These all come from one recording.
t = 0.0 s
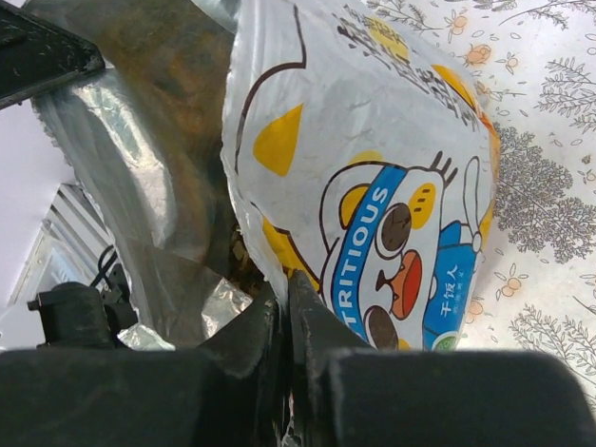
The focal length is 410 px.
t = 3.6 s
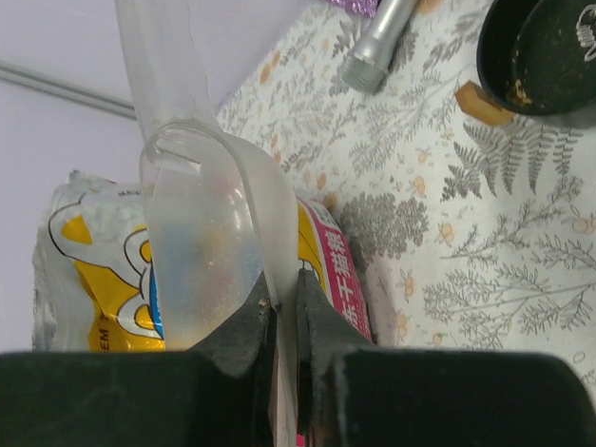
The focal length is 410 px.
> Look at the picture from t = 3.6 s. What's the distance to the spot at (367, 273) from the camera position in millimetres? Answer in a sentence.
Seen from the camera, the spot at (367, 273) lies at a depth of 435 millimetres.
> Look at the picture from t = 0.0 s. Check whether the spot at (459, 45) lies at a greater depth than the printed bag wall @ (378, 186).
yes
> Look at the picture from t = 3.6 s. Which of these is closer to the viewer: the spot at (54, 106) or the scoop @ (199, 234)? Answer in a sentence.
The spot at (54, 106) and the scoop @ (199, 234) differ in depth, and the closer of them is the scoop @ (199, 234).
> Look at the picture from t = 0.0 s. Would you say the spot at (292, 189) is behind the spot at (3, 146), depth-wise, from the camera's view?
no
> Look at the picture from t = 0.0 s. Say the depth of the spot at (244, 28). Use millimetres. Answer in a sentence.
The spot at (244, 28) sits 129 millimetres from the camera.
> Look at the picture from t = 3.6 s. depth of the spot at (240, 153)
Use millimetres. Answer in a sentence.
The spot at (240, 153) appears at a camera distance of 138 millimetres.
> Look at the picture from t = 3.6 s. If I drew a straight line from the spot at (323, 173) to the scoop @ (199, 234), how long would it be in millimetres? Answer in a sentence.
A string stretched from the spot at (323, 173) to the scoop @ (199, 234) would measure 400 millimetres.
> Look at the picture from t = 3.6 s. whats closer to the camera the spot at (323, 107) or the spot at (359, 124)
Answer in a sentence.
Measured from the camera, the closer of the spot at (323, 107) and the spot at (359, 124) is the spot at (359, 124).
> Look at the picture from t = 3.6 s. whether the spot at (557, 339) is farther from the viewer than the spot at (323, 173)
no
